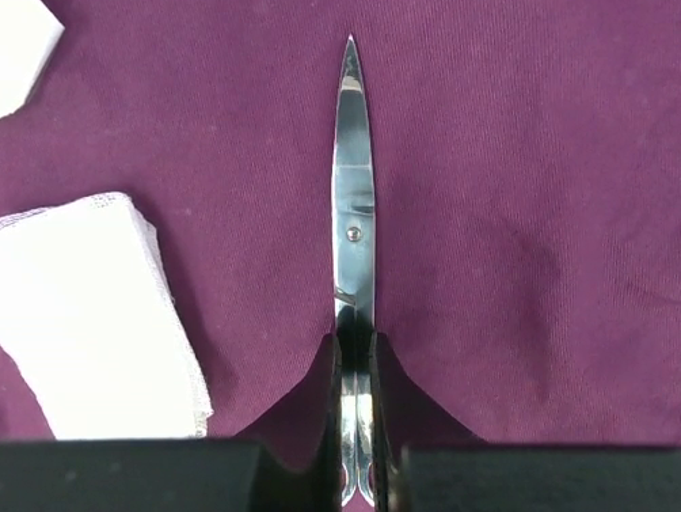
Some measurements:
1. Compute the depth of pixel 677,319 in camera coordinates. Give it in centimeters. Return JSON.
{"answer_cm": 13.6}
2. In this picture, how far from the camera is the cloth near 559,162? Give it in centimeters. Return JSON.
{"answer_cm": 13.0}
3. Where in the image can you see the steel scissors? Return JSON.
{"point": [352, 216]}
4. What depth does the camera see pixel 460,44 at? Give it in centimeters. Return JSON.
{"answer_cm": 12.6}
